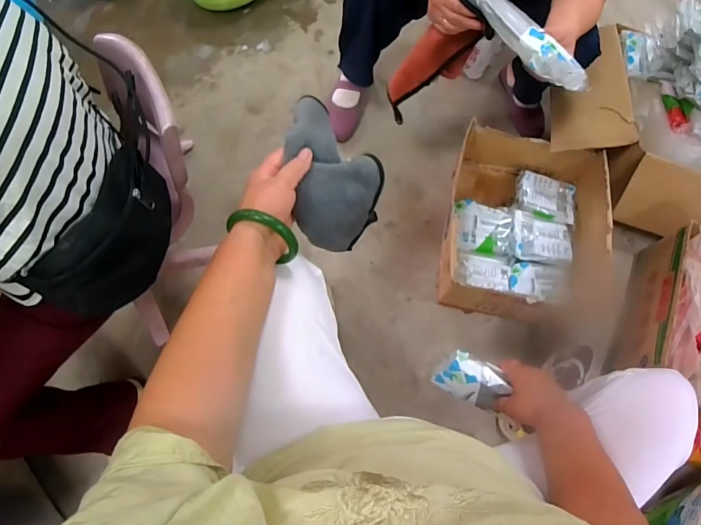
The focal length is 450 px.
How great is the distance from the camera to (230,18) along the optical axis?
3.840 ft

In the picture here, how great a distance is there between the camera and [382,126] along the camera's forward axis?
3.436 feet

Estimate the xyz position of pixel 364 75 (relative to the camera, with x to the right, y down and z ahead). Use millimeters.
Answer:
(26, -407, 907)

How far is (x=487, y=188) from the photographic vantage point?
1.009 metres

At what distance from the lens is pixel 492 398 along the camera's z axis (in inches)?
23.32

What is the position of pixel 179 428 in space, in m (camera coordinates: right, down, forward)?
(-0.135, 0.130, 0.312)

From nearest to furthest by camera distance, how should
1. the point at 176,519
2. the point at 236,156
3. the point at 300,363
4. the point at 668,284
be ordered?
1. the point at 176,519
2. the point at 300,363
3. the point at 668,284
4. the point at 236,156

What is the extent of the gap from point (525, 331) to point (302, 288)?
0.638 meters

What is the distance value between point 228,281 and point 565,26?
0.606m

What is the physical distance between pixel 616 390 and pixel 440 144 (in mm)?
735

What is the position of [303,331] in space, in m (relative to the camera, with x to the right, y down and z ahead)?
(-0.052, 0.076, 0.485)

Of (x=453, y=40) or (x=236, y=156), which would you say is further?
(x=236, y=156)

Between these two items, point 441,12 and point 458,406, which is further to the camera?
point 458,406

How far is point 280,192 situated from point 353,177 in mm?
103

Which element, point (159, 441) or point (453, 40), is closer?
point (159, 441)

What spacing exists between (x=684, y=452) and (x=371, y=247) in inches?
29.03

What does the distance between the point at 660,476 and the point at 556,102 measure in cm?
82.0

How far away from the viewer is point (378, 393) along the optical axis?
0.883m

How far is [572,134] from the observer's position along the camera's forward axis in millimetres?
850

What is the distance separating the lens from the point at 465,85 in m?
1.084

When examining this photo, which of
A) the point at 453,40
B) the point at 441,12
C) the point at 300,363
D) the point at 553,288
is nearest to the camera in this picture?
the point at 300,363

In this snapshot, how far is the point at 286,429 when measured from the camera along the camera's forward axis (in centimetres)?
45.9

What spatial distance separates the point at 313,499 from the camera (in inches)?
9.69
